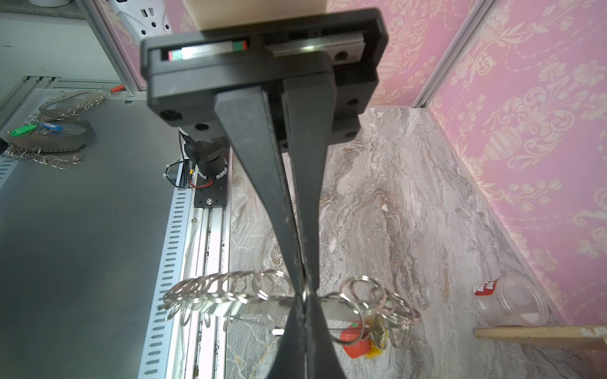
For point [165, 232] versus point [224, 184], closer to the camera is point [165, 232].
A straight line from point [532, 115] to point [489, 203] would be 0.24 m long.
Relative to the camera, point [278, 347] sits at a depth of 0.06 m.
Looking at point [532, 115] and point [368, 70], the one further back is point [532, 115].
